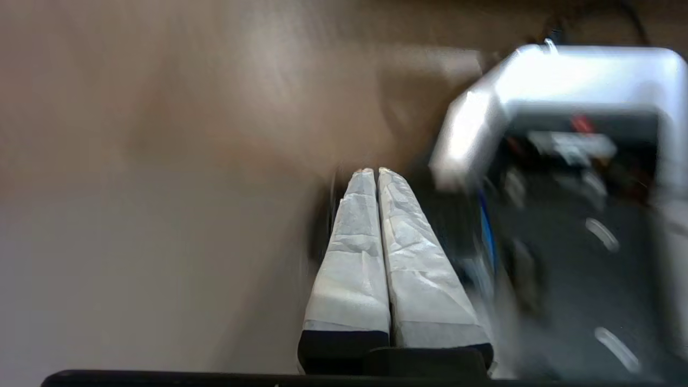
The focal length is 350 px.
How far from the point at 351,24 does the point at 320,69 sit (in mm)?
123

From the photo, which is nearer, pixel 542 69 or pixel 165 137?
pixel 542 69

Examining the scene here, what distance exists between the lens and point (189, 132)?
934 millimetres

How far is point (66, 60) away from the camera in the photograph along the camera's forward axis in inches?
37.15

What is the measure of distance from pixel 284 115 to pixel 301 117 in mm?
45

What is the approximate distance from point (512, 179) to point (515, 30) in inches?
14.49

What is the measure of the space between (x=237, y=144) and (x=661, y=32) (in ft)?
3.26

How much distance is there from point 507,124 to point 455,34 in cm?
29.8

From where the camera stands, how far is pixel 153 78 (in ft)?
3.01

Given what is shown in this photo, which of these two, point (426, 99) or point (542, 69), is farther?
point (426, 99)

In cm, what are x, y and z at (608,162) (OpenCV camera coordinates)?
(48.9, -5.8, 64.5)

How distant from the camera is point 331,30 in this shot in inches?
32.95

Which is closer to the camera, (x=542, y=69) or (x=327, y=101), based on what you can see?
(x=542, y=69)

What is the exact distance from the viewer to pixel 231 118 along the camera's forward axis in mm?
920

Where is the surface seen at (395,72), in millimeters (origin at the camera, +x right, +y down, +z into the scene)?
(126, -291, 849)

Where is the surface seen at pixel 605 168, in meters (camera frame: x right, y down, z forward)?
(0.489, -0.047, 0.650)

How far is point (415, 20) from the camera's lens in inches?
31.85

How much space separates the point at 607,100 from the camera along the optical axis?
598mm

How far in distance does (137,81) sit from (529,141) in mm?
945

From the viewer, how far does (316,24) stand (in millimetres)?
837

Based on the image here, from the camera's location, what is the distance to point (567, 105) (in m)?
0.61
